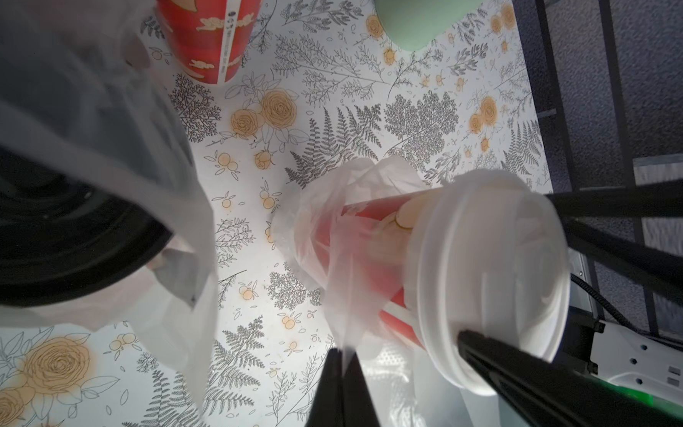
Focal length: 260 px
<question>Depth to the surface at (521, 15), please.</question>
<answer>0.526 metres.</answer>
<question>Nearer to camera: the surface at (302, 101), or the surface at (511, 325)?</question>
<answer>The surface at (511, 325).</answer>
<question>Where along the depth axis is the surface at (35, 216), counting from the camera?</question>
<answer>0.075 metres.</answer>
<question>How far off is the surface at (571, 116) from whoever took this picture?</question>
<answer>0.526 metres.</answer>
<question>From this vantage point, how far off is the surface at (491, 50)?</question>
<answer>0.447 metres.</answer>
<question>Tell me how far into the scene the surface at (59, 295) sits, measured from the camera.</question>
<answer>0.080 metres.</answer>
